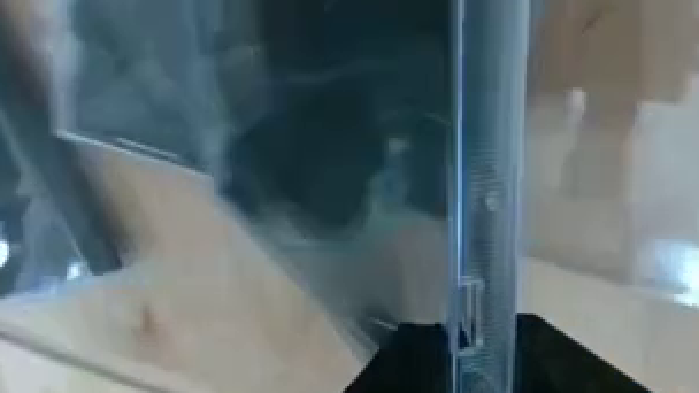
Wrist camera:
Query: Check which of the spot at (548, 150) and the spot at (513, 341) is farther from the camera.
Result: the spot at (548, 150)
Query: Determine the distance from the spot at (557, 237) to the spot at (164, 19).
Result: 12.4 cm
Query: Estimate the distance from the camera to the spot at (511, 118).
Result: 9.7 cm
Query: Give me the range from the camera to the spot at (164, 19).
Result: 21.2 cm
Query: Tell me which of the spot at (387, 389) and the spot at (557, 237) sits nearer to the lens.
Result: the spot at (387, 389)
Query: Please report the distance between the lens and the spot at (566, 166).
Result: 19.3 cm
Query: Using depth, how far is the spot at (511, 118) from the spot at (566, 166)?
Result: 10.2 cm
